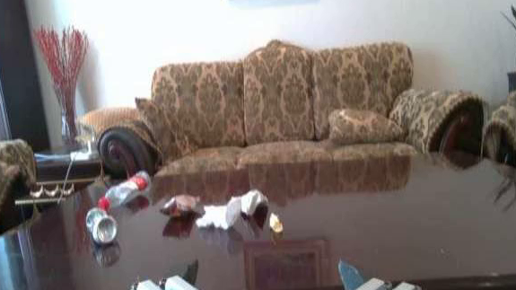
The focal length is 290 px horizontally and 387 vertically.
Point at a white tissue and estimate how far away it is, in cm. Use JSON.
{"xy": [219, 216], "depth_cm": 78.7}
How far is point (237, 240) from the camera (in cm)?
70.1
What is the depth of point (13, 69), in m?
2.366
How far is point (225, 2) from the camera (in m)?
2.459
